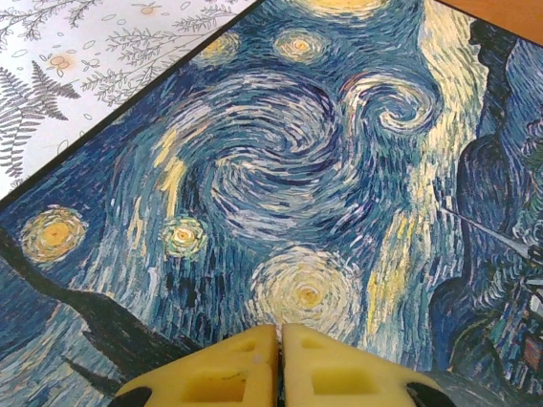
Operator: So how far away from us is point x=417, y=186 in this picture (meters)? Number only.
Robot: 0.125
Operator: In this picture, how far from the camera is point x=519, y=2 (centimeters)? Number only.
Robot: 29.6
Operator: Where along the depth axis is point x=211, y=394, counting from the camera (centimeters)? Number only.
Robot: 7.3
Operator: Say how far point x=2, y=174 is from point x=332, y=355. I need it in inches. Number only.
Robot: 8.5
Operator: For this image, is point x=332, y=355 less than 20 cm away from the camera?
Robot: Yes.
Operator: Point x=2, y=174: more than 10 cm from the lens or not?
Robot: Yes.
